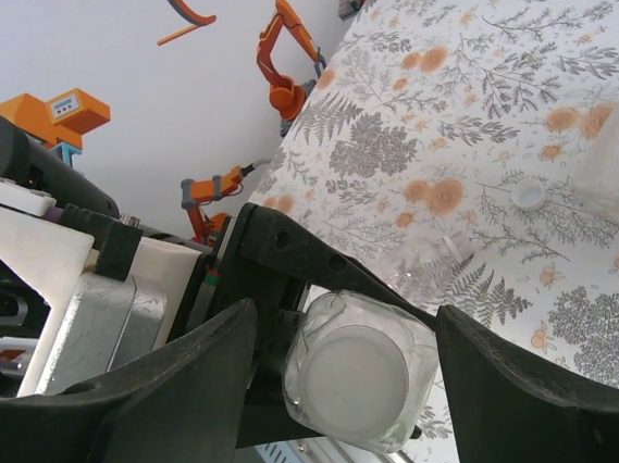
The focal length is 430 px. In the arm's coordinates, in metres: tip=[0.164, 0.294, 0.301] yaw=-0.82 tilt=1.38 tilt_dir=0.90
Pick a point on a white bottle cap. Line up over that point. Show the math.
White bottle cap: pixel (354, 380)
Where the gripper would land: (367, 321)
Gap right in the image ~ 0.012 m, after correcting for the viewing angle (in raw pixels, the point is left of the landing spot)
Gap up in the image ~ -0.026 m
Image right, in the arm's axes = (cos(yaw), sin(yaw)) = (cos(-0.82), sin(-0.82)) = (0.682, -0.731)
Image up, in the arm's axes = (-sin(yaw), cos(yaw)) = (0.731, 0.682)
Move = gap right * image right + gap up * image up = 0.012 * (0.682, -0.731) + (-0.026) * (0.731, 0.682) = (-0.011, -0.027) m
Target = tip + move = (0.164, 0.294) + (-0.011, -0.027) = (0.153, 0.267) m
Distance to move = sqrt((-0.011)**2 + (-0.027)**2) = 0.029 m
Lined up already (within 0.02 m)? 0.029 >= 0.02, so no
